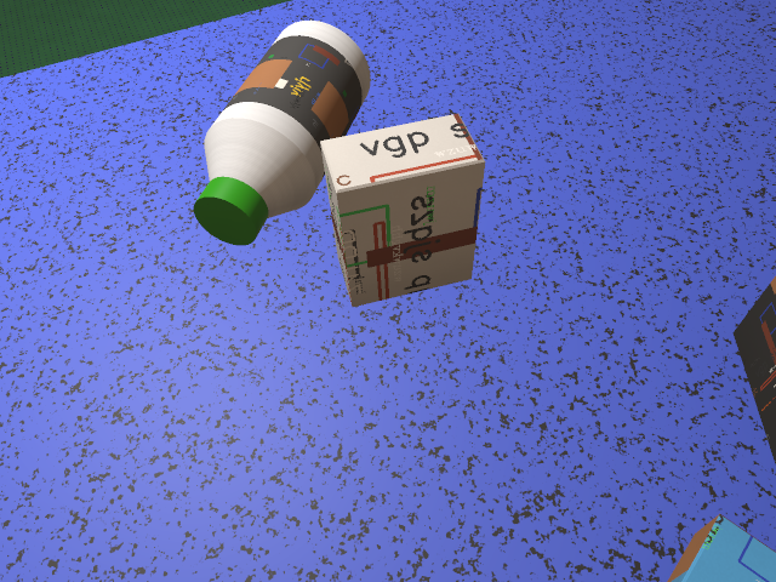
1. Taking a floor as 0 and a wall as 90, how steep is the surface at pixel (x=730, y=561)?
0 deg.
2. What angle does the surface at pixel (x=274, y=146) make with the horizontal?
46 deg.
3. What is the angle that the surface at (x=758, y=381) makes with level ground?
90 deg.
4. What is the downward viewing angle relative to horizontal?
53 deg.
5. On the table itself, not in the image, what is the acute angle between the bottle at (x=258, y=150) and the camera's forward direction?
20 deg.
